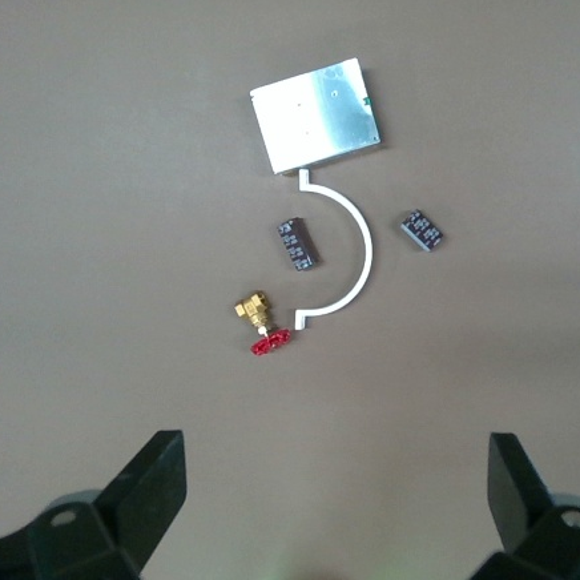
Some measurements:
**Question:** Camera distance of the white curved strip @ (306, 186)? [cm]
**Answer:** Around 62.4 cm.

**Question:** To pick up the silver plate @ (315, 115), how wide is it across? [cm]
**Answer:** 12.9 cm wide.

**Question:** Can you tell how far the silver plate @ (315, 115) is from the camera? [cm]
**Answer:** 59.4 cm.

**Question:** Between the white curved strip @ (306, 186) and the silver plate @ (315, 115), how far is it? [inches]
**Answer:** roughly 3.4 in

